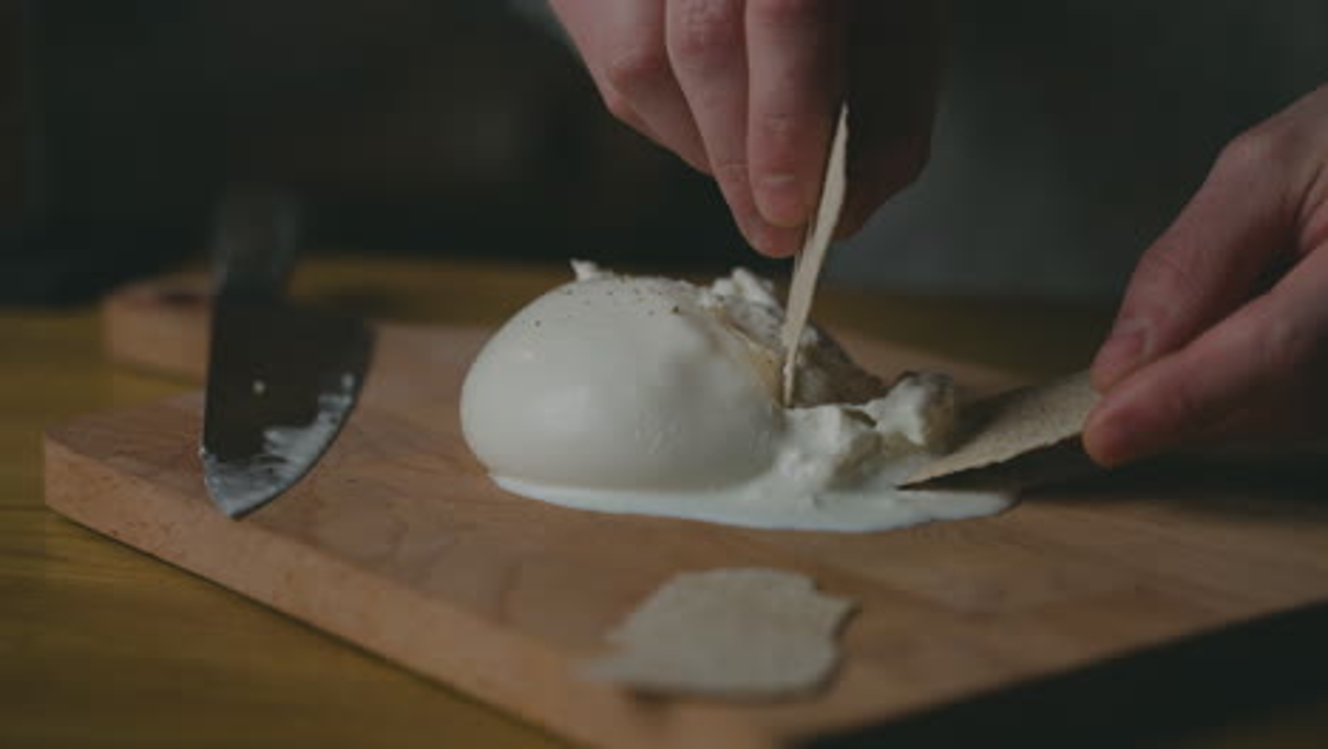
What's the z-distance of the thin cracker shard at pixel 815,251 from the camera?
72.5 cm
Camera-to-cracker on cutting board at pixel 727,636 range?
58.4 cm
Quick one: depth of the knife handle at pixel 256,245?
102.2 cm
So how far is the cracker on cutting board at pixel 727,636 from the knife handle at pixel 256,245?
49.0 cm
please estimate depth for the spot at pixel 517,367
73.4 cm
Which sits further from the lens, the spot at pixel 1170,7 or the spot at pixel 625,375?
the spot at pixel 1170,7
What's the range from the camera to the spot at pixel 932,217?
116.9 cm
